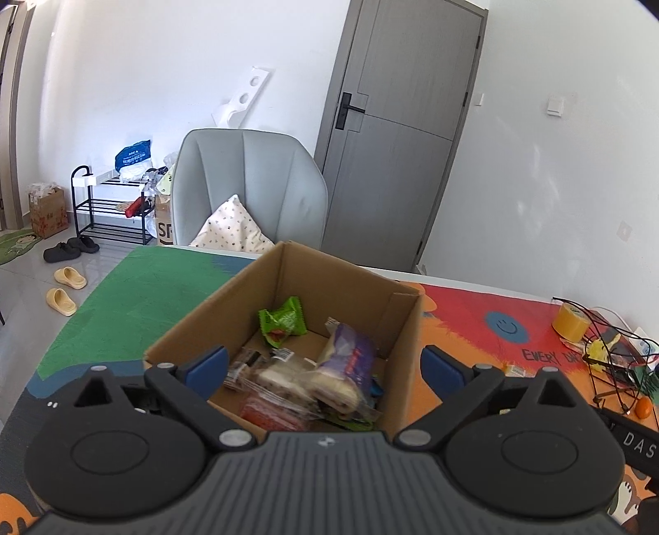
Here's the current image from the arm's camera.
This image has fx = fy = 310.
The camera depth at the point at <237, 54> is 1.39 m.
The point at <427, 56> lies at roughly 1.44 m from the camera.
The distance from the point at <427, 56> to the point at <204, 40> is 1.35 m.
